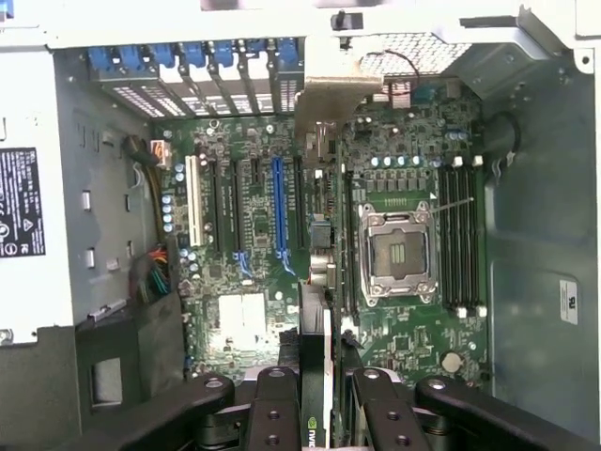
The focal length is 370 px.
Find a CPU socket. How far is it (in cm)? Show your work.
Pixel: (397, 246)
Opposite edges: (395, 213), (399, 295)
Size in the image = sqrt((399 - 395)^2 + (295 - 213)^2) = 82 px
Real size: about 8.2 cm
Depth = focal length * real size / size in the image = 370 * 8.2 / 82 = 37.0 cm
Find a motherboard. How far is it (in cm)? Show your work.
Pixel: (255, 220)
Opposite edges: (178, 249), (483, 234)
Size in the image = sqrt((483 - 178)^2 + (249 - 234)^2) = 305 px
Real size: about 30.4 cm
Depth = focal length * real size / size in the image = 370 * 30.4 / 305 = 36.9 cm
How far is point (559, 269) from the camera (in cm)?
26.9
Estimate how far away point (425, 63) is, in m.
0.30
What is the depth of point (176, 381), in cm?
32.6
